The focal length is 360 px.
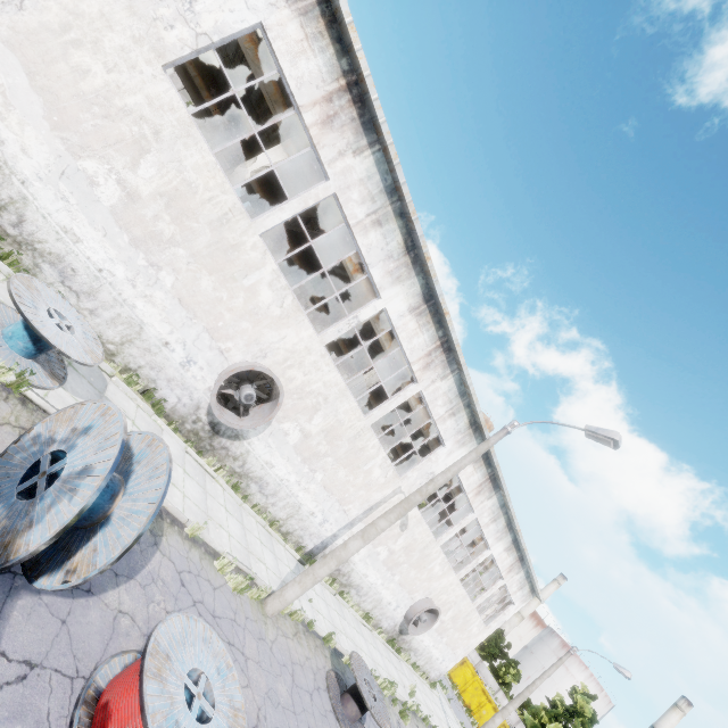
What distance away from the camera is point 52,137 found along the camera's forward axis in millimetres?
8031

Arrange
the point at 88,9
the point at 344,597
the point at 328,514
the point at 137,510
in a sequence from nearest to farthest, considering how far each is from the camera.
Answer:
the point at 137,510 < the point at 88,9 < the point at 328,514 < the point at 344,597

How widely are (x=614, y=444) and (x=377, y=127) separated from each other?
1096cm

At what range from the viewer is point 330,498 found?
1530 cm

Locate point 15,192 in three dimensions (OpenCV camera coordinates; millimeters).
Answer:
(-7775, -3818, 8117)

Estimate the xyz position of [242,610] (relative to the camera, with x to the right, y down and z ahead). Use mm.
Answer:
(-2904, 5904, 8727)

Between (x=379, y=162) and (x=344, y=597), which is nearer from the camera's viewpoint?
(x=379, y=162)

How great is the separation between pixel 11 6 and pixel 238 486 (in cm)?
1297

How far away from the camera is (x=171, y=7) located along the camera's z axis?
26.4 ft

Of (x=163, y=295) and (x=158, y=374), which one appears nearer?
(x=163, y=295)

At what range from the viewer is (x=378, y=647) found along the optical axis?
18359mm

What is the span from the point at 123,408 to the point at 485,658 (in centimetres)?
5566

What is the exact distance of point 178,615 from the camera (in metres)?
5.18

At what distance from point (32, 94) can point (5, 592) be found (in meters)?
9.45

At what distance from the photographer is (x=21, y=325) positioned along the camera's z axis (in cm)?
677

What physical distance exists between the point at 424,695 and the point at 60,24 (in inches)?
1250

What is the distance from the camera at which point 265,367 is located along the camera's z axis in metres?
11.8

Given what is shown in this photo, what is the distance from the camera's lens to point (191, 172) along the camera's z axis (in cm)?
928

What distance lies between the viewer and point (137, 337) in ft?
33.3

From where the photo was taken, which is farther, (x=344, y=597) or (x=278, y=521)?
(x=344, y=597)

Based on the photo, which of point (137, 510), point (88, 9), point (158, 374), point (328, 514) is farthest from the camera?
point (328, 514)

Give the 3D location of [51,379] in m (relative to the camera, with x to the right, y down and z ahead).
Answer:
(-6.25, 0.31, 7.29)

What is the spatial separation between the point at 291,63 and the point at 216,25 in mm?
1794
